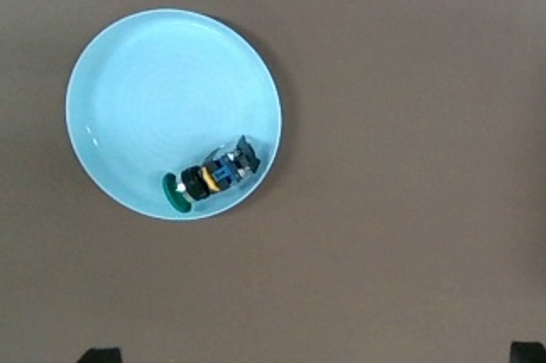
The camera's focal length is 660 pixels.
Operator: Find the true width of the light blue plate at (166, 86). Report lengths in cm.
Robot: 18.4 centimetres
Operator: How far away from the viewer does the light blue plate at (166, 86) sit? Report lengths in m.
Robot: 0.569 metres
